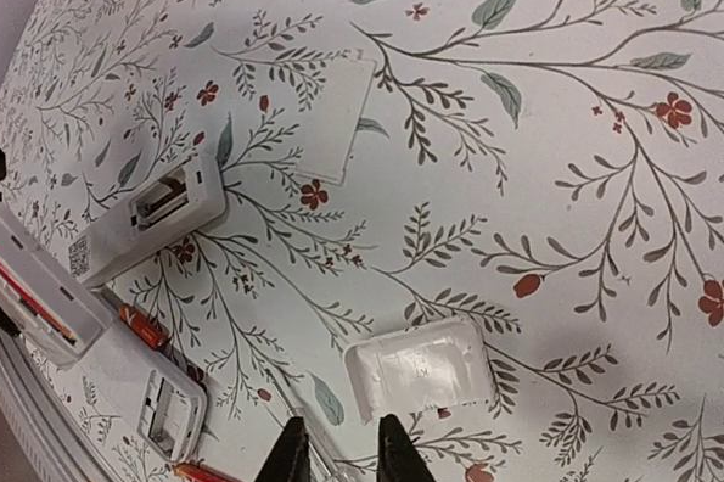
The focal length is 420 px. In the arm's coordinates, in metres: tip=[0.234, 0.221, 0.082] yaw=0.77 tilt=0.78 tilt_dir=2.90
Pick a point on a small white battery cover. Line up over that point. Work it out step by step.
Small white battery cover: at (420, 370)
Spot straight below the gripper: (424, 379)
Gap right in the picture ≈ -0.001 m
Gap up in the picture ≈ 0.004 m
Picture right, in the arm's axes = (cos(yaw), sin(yaw)) = (cos(0.77), sin(0.77)) = (0.718, 0.696)
Picture up, in the arm's axes = (-sin(yaw), cos(yaw)) = (-0.696, 0.718)
Move = gap right * picture right + gap up * picture up = -0.001 * (0.718, 0.696) + 0.004 * (-0.696, 0.718) = (-0.004, 0.002) m
Target = tip + move = (0.234, 0.221) + (-0.004, 0.002) = (0.230, 0.223) m
Length of the move = sqrt((-0.004)^2 + 0.002^2) = 0.004 m
Lined up to begin with (within 0.02 m)? 0.004 < 0.02, so yes
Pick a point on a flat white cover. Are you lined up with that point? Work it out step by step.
Flat white cover: at (334, 119)
Spot straight below the gripper: (424, 379)
Gap right in the picture ≈ -0.037 m
Gap up in the picture ≈ 0.117 m
Picture right, in the arm's axes = (cos(yaw), sin(yaw)) = (cos(0.77), sin(0.77)) = (0.718, 0.696)
Picture up, in the arm's axes = (-sin(yaw), cos(yaw)) = (-0.696, 0.718)
Move = gap right * picture right + gap up * picture up = -0.037 * (0.718, 0.696) + 0.117 * (-0.696, 0.718) = (-0.108, 0.058) m
Target = tip + move = (0.234, 0.221) + (-0.108, 0.058) = (0.126, 0.279) m
Length of the move = sqrt((-0.108)^2 + 0.058^2) = 0.123 m
Lined up (within 0.02 m)? 0.123 >= 0.02, so no
